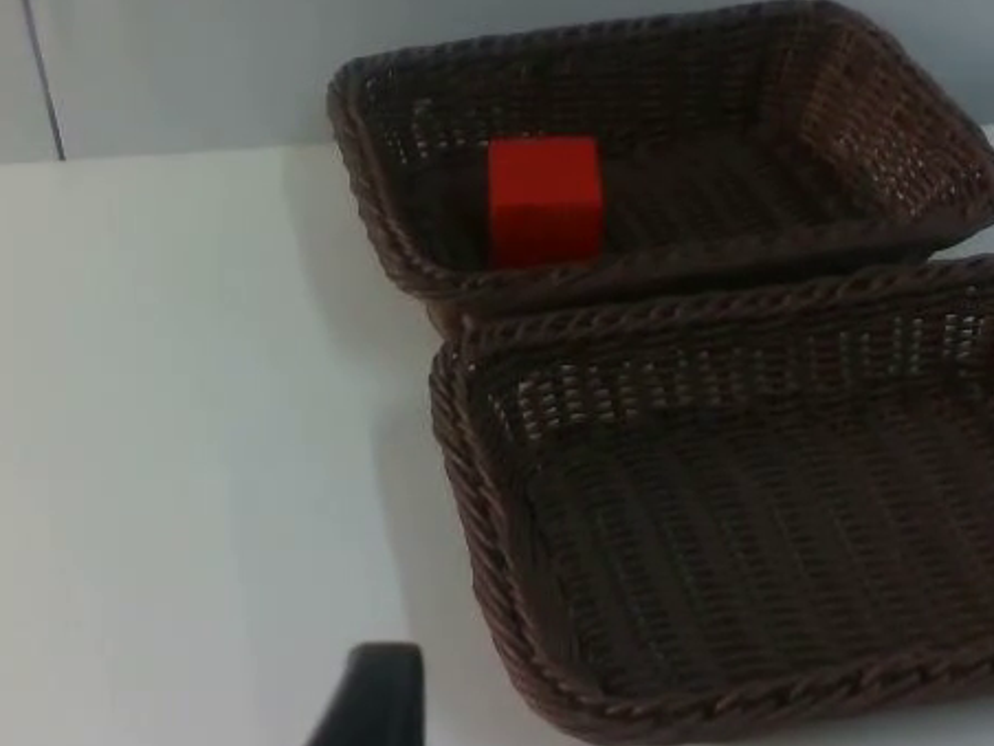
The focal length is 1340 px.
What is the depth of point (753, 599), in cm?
50.9
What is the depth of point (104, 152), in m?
0.739
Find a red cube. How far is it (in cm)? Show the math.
Pixel: (544, 179)
Edges: (489, 202), (601, 202)
Span in the image = 601 - 489 = 112 px
Real span ≈ 5.0 cm
Depth = focal length × real span / span in the image = 1340 × 5.0 / 112 = 59.8 cm
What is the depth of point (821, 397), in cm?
58.1
